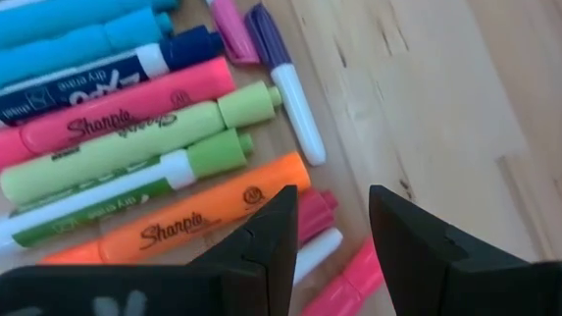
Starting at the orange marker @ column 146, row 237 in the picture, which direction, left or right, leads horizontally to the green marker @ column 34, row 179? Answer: Left.
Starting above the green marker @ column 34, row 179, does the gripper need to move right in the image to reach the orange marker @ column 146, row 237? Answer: Yes.
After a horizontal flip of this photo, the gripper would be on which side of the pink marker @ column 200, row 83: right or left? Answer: Left.
